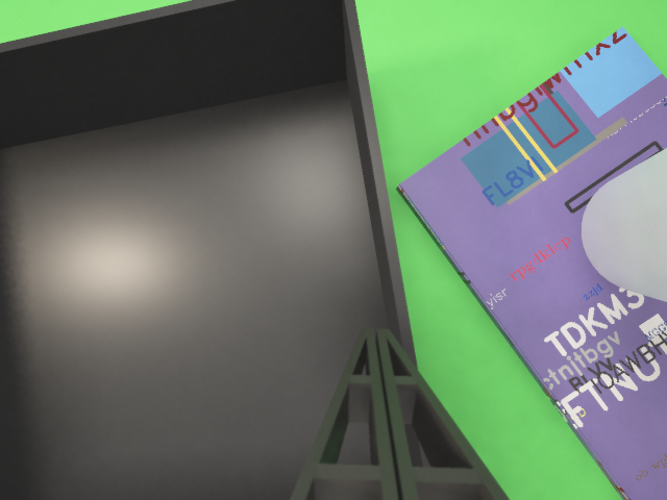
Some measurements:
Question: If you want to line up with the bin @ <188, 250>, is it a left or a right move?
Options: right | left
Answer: left

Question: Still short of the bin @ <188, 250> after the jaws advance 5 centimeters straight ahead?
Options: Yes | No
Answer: Yes

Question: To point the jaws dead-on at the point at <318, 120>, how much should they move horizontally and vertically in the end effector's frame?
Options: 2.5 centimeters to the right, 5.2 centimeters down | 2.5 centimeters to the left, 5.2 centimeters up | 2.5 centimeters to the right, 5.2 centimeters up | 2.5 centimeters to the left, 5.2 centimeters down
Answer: 2.5 centimeters to the left, 5.2 centimeters up

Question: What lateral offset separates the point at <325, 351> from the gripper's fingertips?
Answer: 1.9 centimeters to the left

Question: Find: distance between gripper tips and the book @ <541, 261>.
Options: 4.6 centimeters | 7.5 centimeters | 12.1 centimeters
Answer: 12.1 centimeters

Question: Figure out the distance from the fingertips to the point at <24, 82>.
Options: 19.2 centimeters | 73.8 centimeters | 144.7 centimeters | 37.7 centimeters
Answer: 19.2 centimeters

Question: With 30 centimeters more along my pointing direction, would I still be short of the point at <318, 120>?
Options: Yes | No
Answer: No

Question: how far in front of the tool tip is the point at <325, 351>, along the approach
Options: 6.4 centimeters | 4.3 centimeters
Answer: 6.4 centimeters

